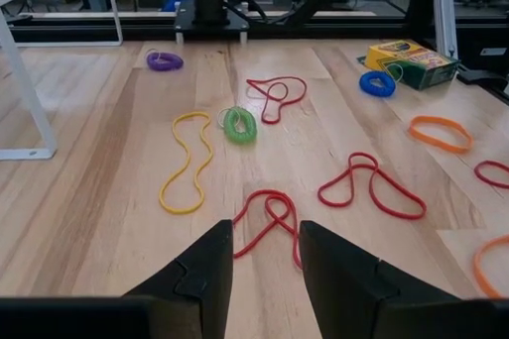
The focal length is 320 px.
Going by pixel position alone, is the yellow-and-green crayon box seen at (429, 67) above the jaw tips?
Yes.
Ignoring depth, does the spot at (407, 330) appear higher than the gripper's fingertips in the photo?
No.
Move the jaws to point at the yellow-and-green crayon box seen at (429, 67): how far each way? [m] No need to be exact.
It needs 0.23 metres to the right and 0.05 metres up.
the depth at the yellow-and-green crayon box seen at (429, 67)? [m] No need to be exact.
It's 0.40 metres away.
